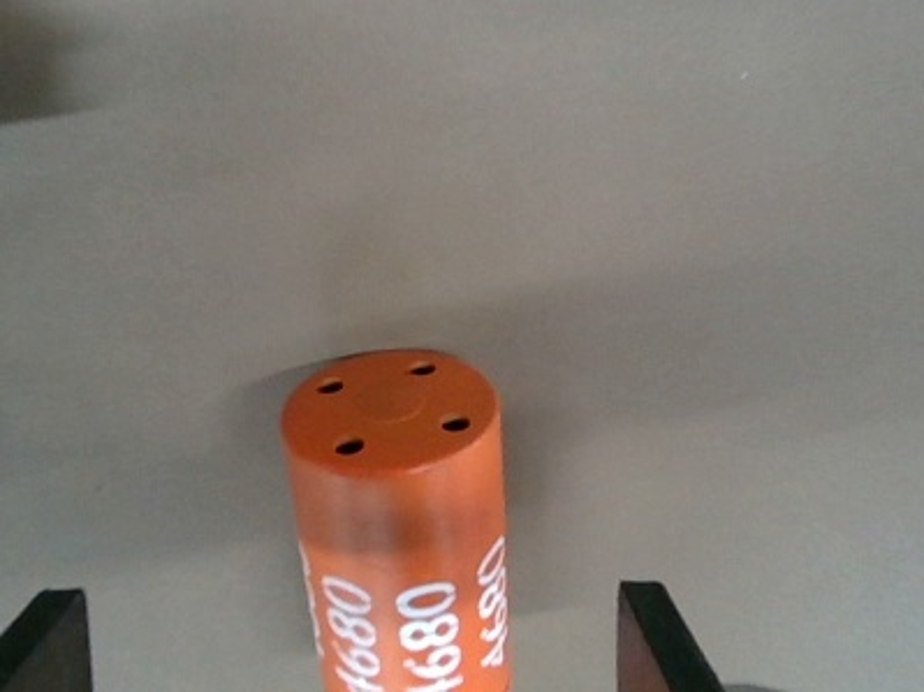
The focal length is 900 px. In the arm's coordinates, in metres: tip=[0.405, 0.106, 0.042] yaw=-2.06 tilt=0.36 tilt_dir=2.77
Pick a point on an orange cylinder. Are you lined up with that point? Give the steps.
Orange cylinder: pixel (397, 577)
Where the gripper would land: (359, 560)
Offset right in the image ≈ 0.008 m
Offset up in the image ≈ -0.004 m
Image right, in the arm's axes = (cos(yaw), sin(yaw)) = (cos(-2.06), sin(-2.06)) = (-0.470, -0.883)
Image up, in the arm's axes = (-sin(yaw), cos(yaw)) = (0.883, -0.470)
Move = offset right × image right + offset up × image up = 0.008 × (-0.470, -0.883) + (-0.004) × (0.883, -0.470) = (-0.007, -0.005) m
Target = tip + move = (0.405, 0.106) + (-0.007, -0.005) = (0.398, 0.101) m
Length of the move = √((-0.007)² + (-0.005)²) = 0.009 m
Lined up (within 0.02 m)? 0.009 < 0.02, so yes
